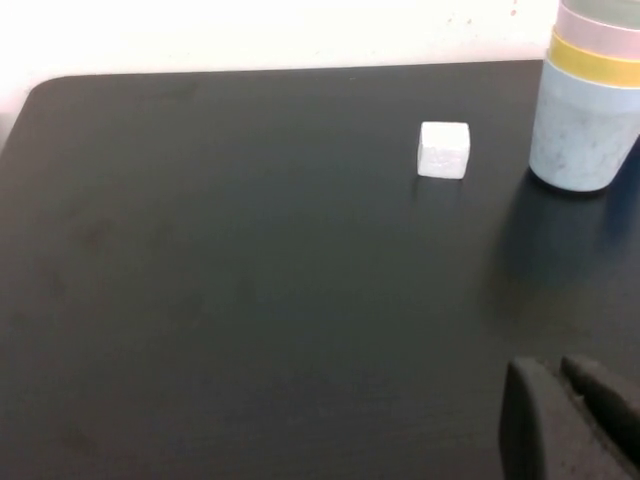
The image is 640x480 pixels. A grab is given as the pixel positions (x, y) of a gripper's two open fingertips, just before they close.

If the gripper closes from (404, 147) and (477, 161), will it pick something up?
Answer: Yes

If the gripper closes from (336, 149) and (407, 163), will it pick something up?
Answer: No

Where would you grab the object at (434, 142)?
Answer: [[403, 152], [479, 159]]

